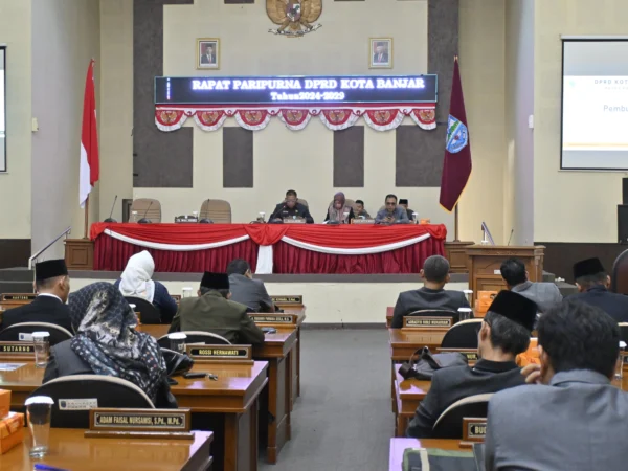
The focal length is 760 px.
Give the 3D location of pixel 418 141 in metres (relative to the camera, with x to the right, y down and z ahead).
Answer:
(1.65, -1.48, 11.98)

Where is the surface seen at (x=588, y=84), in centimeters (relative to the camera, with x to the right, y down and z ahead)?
(344, -190, 950)

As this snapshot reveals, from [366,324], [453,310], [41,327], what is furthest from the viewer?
[366,324]

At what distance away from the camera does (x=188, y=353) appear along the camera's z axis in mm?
3184

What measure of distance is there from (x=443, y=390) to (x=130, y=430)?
90 centimetres

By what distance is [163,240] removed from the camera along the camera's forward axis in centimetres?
900

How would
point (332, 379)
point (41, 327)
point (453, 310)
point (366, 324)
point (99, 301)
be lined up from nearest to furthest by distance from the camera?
point (99, 301) → point (41, 327) → point (453, 310) → point (332, 379) → point (366, 324)

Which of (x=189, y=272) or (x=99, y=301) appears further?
(x=189, y=272)

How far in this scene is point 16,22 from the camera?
9.92 m

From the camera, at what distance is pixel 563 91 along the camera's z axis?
9.56m

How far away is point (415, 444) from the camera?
2.04 metres

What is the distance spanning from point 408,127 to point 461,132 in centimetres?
241

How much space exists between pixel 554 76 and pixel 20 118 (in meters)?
6.92

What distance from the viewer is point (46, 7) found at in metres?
10.4

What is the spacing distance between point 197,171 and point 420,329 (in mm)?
8642

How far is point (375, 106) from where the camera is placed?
11.9 m

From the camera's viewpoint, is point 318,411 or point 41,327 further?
point 318,411

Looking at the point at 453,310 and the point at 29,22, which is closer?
the point at 453,310

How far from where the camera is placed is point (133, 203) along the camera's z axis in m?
11.5

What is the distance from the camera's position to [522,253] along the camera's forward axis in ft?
24.5

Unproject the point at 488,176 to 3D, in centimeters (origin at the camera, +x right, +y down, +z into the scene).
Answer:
(280, -95, 1216)

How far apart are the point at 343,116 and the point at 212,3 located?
9.20 feet

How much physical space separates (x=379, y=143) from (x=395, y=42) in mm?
1608
